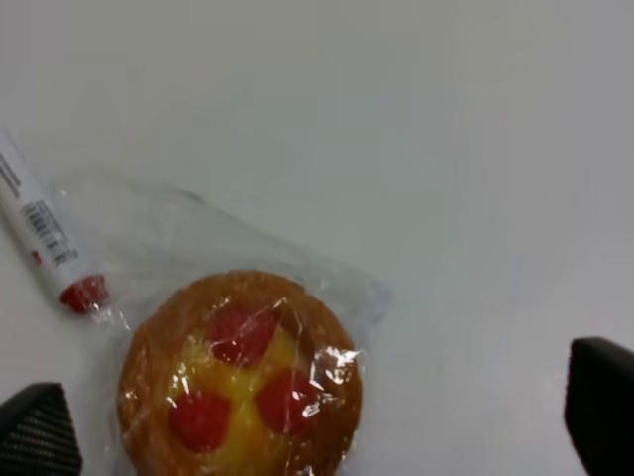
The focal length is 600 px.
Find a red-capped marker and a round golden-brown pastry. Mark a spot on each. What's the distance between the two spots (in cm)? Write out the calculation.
Red-capped marker: at (27, 207), depth ≈ 20.5 cm
Round golden-brown pastry: at (241, 382), depth ≈ 17.5 cm
Offset in the image plane ≈ 9.1 cm
Depth offset = 20.5 - 17.5 = 3.0 cm
Distance = √(offset in the image plane² + depth offset²) = √(9.1² + 3.0²) = 9.6 cm
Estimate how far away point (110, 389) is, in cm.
19.3
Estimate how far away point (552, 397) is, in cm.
20.4
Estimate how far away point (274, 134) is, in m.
0.233
